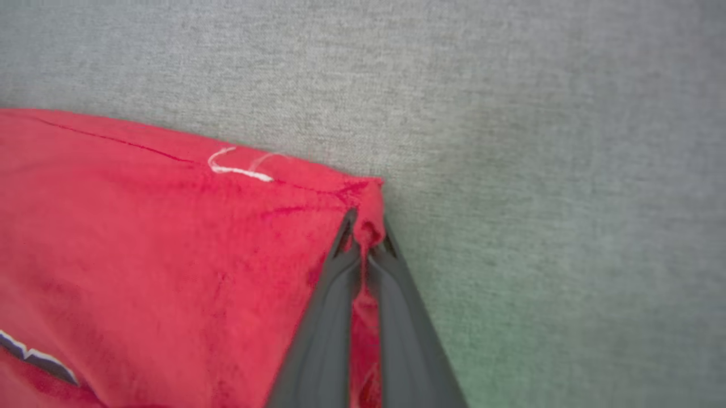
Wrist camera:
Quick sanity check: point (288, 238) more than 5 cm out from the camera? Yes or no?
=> Yes
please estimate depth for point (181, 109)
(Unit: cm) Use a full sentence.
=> Looking through the camera, point (181, 109) is about 12 cm away.
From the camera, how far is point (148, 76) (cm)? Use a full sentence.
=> The distance from the camera to point (148, 76) is 13 cm.
